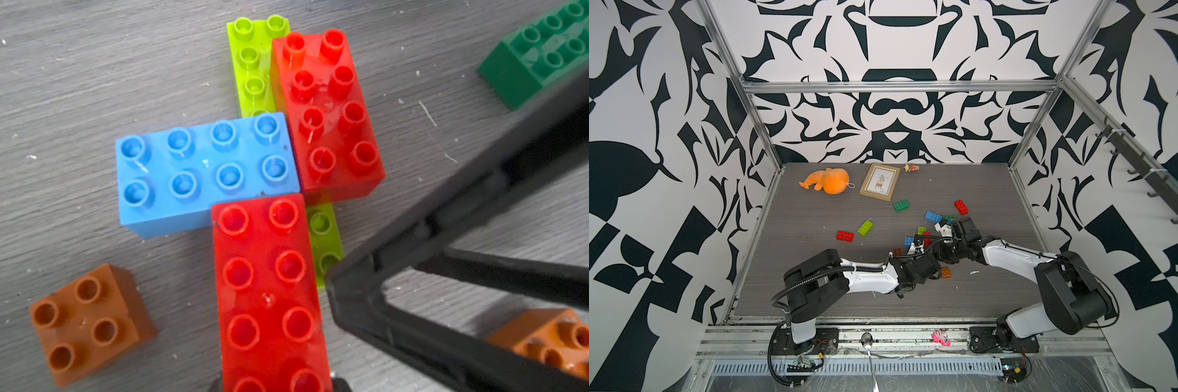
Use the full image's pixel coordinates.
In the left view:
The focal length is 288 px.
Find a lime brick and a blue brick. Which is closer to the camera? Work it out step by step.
Lime brick: at (250, 63), depth ~ 13.2 cm
Blue brick: at (202, 166), depth ~ 10.1 cm
Depths: 10.1 < 13.2
Answer: blue brick
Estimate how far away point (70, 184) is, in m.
0.138
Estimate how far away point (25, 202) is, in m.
0.134
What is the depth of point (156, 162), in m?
0.101
